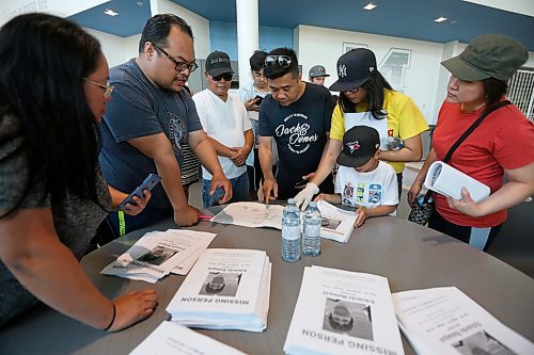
1. Which is larger when measured along its greatest length, the plastic water bottle at (291,232) or the green baseball cap at (488,59)?
green baseball cap
2. Camera-wise, the plastic water bottle at (291,232) or the black eyeglasses at (176,63), which is closer?
plastic water bottle
3. How do the new york yankees cap at (354,69) and the smartphone in hand at (140,190) compare, which is closer to the camera?
smartphone in hand
4. Give an estimate of the overall length of the black eyeglasses at (176,63). Measure in centimeters. Number only.
16.8
